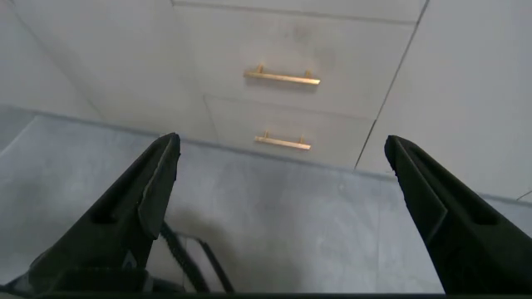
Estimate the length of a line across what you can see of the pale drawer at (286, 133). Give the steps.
Actual size ~ 39.9 cm
Opposite edges: (213, 122), (362, 145)
Apparent size = sqrt((362 - 213)**2 + (145 - 122)**2) = 151 px
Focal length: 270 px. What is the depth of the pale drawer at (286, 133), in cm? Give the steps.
Distance from the camera = focal length * actual size / apparent size = 270 * 39.9 / 151 = 71.3 cm
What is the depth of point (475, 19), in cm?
37.7
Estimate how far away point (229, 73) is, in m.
0.581
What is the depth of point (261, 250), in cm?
77.8
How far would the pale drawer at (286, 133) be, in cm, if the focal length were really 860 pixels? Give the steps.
Distance from the camera = focal length * actual size / apparent size = 860 * 39.9 / 151 = 227.2 cm
